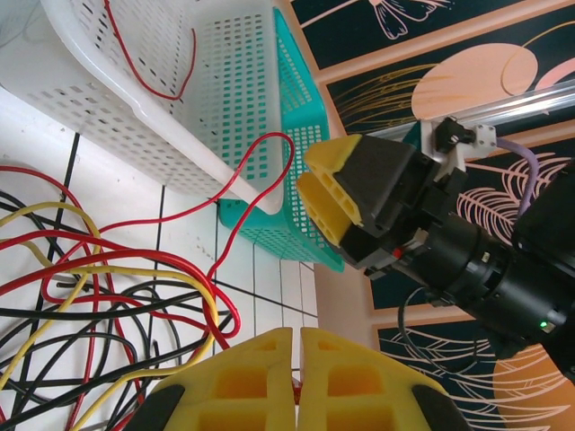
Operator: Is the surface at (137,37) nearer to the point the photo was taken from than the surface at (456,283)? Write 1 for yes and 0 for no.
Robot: 0
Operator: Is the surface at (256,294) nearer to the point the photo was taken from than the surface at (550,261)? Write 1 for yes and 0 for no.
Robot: 0
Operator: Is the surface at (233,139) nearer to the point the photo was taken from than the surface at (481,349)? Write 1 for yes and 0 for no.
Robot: 1
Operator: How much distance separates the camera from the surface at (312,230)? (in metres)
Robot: about 0.617 m
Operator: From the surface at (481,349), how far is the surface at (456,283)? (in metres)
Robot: about 0.564 m
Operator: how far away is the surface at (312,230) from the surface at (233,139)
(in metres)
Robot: about 0.266 m
